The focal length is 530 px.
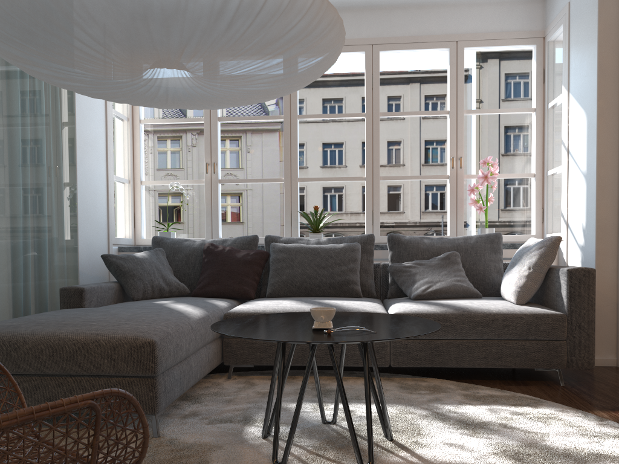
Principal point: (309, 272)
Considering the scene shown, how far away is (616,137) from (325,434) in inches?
107

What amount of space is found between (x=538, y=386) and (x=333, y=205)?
5752 centimetres

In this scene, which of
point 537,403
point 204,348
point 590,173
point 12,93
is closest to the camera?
point 537,403

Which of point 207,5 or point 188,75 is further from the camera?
point 188,75

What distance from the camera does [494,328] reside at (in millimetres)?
2930

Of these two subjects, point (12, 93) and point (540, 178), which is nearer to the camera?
point (12, 93)

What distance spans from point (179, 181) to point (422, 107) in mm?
55509

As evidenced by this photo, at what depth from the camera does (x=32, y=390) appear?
7.06ft

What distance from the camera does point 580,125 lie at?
3.65 m

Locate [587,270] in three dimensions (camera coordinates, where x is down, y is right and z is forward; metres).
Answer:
(-0.01, 1.50, 2.89)

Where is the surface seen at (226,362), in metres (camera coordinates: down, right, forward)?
(0.52, -0.47, 3.08)

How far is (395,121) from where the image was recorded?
57101 millimetres

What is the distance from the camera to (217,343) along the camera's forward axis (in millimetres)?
3031

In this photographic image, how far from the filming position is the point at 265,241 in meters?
4.00

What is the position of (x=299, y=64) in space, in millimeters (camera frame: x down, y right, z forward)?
(-833, -40, 2149)

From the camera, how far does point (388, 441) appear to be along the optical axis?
2.05 meters

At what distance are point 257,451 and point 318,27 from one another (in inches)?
61.6

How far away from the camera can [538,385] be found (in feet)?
9.71

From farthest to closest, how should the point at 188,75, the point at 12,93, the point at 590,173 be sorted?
the point at 590,173 → the point at 12,93 → the point at 188,75

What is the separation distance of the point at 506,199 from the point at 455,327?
5193cm

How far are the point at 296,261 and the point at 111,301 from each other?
1.25 m

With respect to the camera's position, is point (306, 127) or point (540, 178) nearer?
point (540, 178)

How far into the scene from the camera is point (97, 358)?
2.11 m
